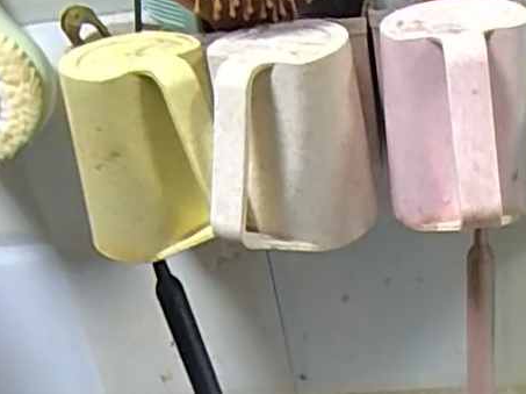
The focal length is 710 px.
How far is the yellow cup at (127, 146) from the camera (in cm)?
34.8
